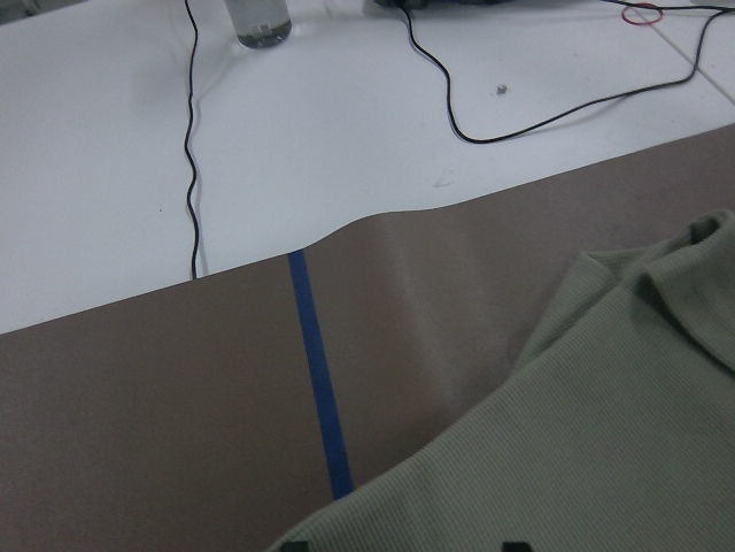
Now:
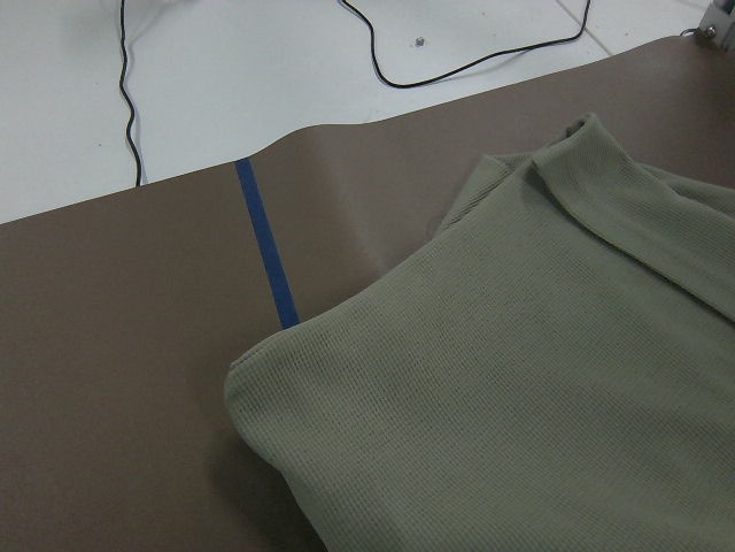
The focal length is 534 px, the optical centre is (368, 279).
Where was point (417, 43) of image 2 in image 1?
[498, 90]
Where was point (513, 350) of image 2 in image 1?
[621, 534]
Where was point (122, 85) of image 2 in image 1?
[186, 145]
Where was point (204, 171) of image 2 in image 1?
[254, 266]
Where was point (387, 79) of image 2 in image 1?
[464, 134]
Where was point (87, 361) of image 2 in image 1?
[112, 501]
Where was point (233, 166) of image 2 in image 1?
[286, 259]
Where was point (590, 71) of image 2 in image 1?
[715, 141]
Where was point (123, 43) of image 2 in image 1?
[190, 100]
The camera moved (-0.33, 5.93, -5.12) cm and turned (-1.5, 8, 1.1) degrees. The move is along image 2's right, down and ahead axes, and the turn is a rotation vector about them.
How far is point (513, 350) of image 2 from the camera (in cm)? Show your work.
Match in image 1: (621, 534)
Lens distortion: small
With the camera's turn undone = (621, 534) rotated by (1.5, -8, -1.1) degrees = (537, 500)
Disparity in y = 500 - 350 = 150 px
Pixels from centre = 500 - 279 = 221 px
Depth = (focal length × move down - pixels from centre × move ahead) / disparity = (534 × 5.93 - 221 × (-5.12)) / 150 = (3166.62 - (-1131.52)) / 150 = 4298.14 / 150 = 28.7 cm
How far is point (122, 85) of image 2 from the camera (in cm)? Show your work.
Match in image 1: (186, 145)
Lens distortion: small
With the camera's turn undone = (186, 145) rotated by (1.5, -8, -1.1) degrees = (93, 126)
Disparity in y = 126 - 85 = 41 px
Pixels from centre = 126 - 279 = -153 px
Depth = (focal length × move down - pixels from centre × move ahead) / disparity = (534 × 5.93 - (-153) × (-5.12)) / 41 = (3166.62 - 783.36) / 41 = 2383.26 / 41 = 58.1 cm
